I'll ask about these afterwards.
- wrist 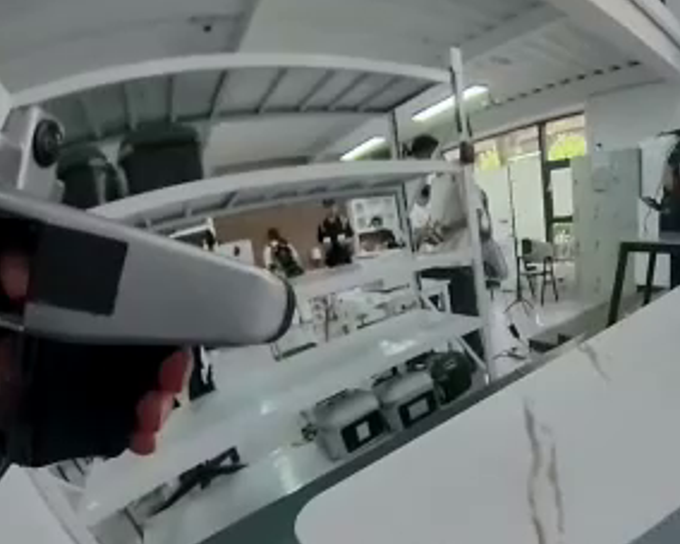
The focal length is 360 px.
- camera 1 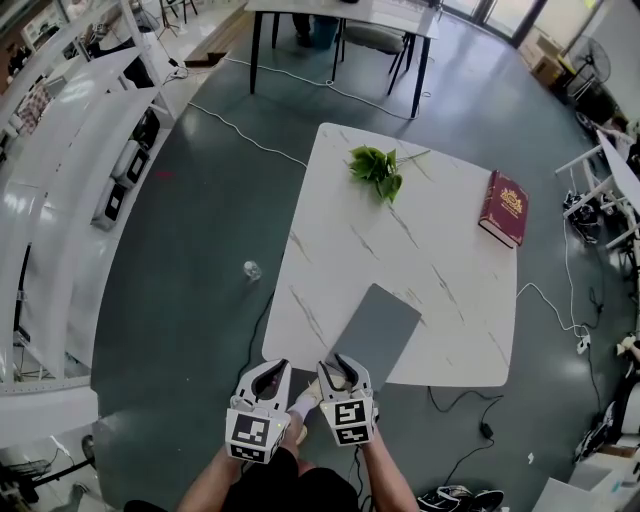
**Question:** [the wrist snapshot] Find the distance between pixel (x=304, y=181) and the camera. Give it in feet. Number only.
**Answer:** 4.9

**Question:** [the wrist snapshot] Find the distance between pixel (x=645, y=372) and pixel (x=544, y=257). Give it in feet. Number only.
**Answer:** 15.9

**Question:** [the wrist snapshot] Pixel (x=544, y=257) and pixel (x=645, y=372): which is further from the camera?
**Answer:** pixel (x=544, y=257)

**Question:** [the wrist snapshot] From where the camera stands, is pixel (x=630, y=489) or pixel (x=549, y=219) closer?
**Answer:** pixel (x=630, y=489)

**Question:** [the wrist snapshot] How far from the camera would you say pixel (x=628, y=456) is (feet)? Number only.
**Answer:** 0.5

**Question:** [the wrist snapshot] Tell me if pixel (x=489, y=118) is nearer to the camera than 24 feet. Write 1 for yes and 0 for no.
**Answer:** 1

